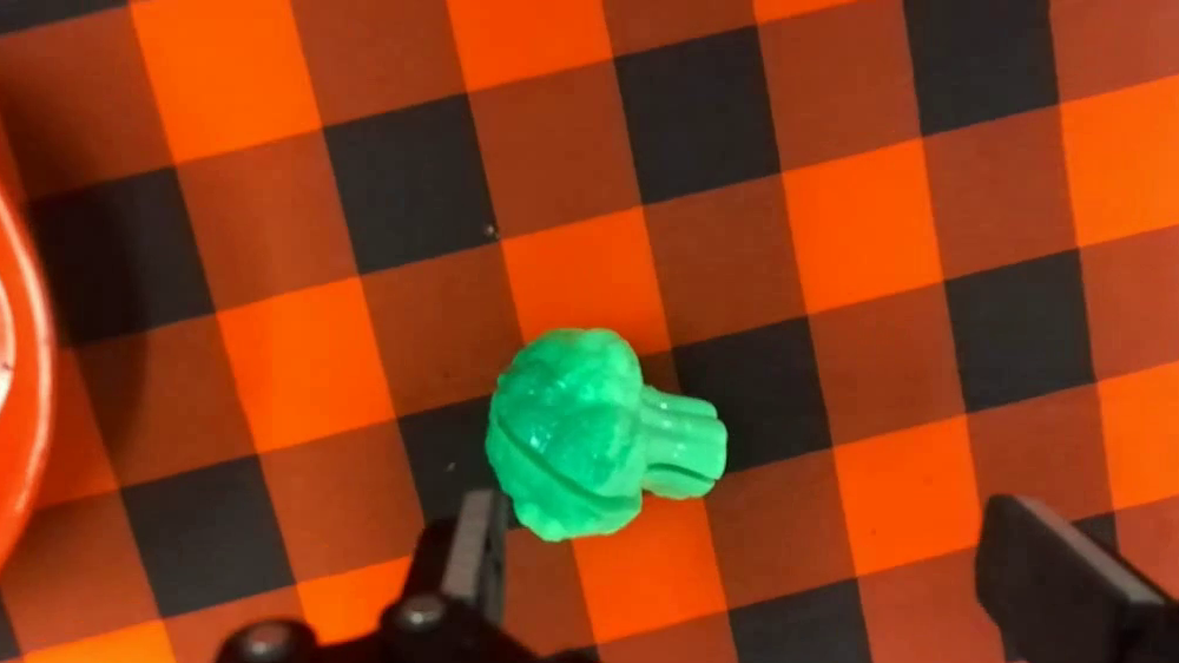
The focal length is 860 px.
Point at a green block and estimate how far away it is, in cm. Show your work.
Position in the image: (574, 435)
Edges: (559, 331), (637, 515)
Size in pixels = √((637 - 559)² + (515 - 331)²) = 200 px
Real size ≈ 5.0 cm
Depth = focal length × real size / size in pixels = 860 × 5.0 / 200 = 21.5 cm
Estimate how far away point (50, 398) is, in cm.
18.5
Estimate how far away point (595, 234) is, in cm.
24.1
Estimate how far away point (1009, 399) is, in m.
0.254
